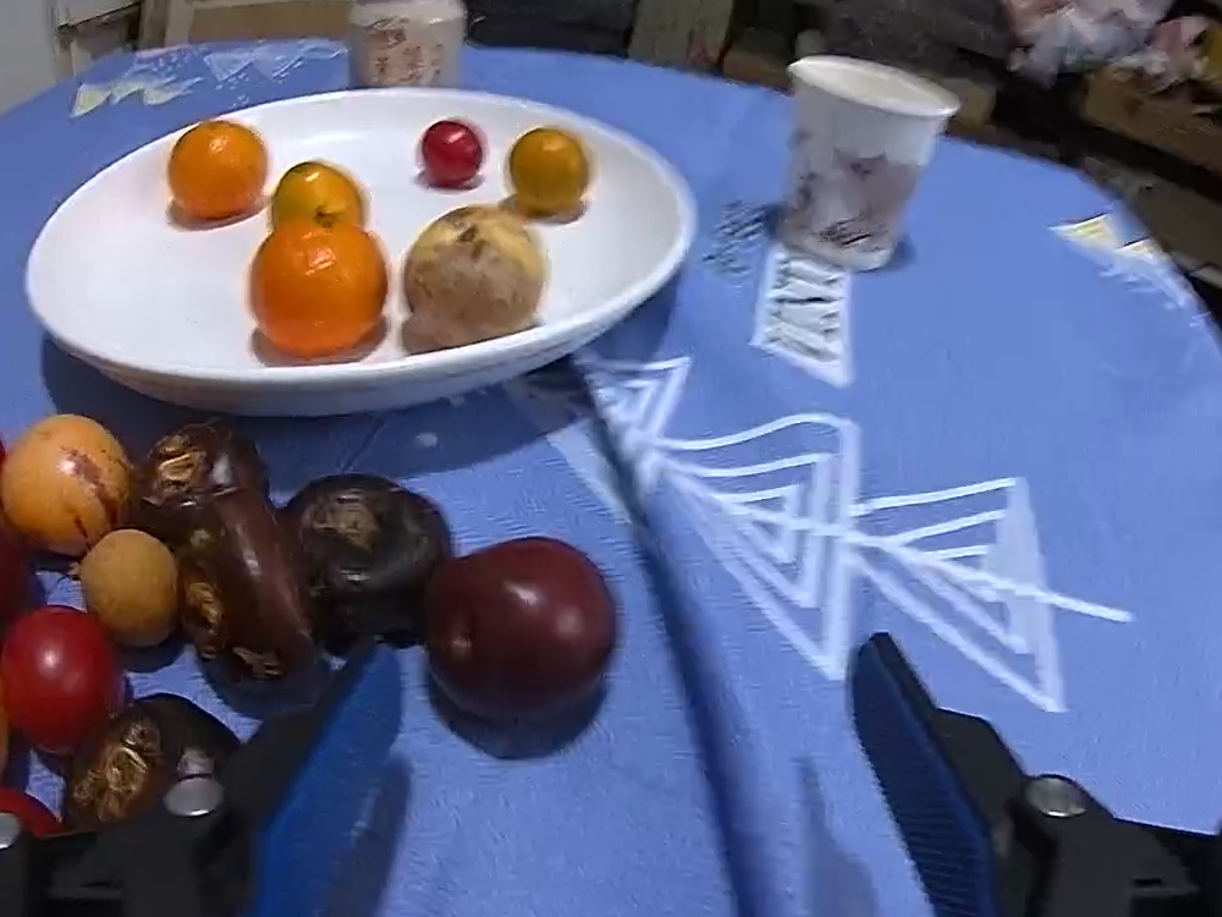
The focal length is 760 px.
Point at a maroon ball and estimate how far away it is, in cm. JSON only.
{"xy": [518, 629], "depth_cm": 13.6}
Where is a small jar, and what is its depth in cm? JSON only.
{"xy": [403, 38], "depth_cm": 33.7}
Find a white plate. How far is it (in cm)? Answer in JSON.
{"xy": [132, 291], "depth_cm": 23.8}
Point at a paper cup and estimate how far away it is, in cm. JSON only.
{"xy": [865, 121], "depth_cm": 27.7}
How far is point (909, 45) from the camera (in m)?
1.077
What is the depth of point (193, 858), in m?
0.058
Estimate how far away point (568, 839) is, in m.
0.134
